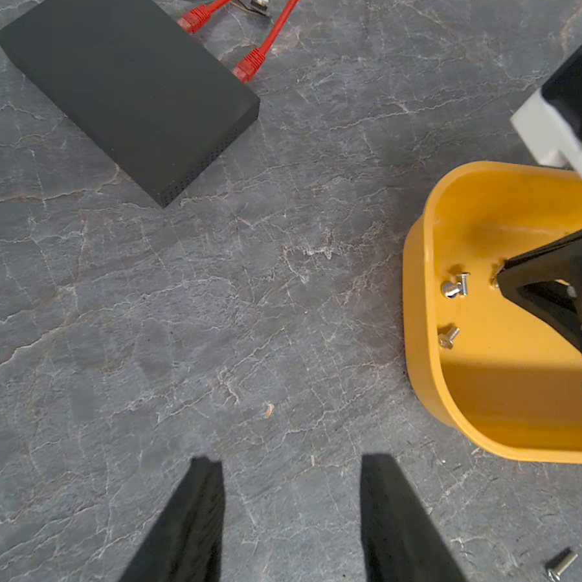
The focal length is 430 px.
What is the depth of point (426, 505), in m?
0.274
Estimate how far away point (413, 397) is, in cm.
29.3
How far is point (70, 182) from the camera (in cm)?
29.9
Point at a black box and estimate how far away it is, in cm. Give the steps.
Position in the image: (152, 97)
Opposite edges: (77, 125), (177, 23)
Apparent span = sqrt((177 - 77)**2 + (125 - 23)**2) = 143 px
Physical span ~ 10.1 cm
Distance from the camera = focal length * physical span / apparent span = 430 * 10.1 / 143 = 30.4 cm
